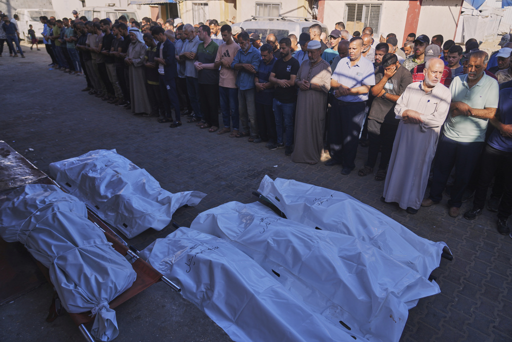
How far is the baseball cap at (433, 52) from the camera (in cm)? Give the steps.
Edge pixels: (439, 46), (424, 62)
Actual size ≈ 25.5 cm
Apparent size = √((439 - 424)² + (62 - 46)²) = 22 px
Focal length ≈ 340 px
Depth = focal length · actual size / apparent size = 340 · 25.5 / 22 = 394.1 cm
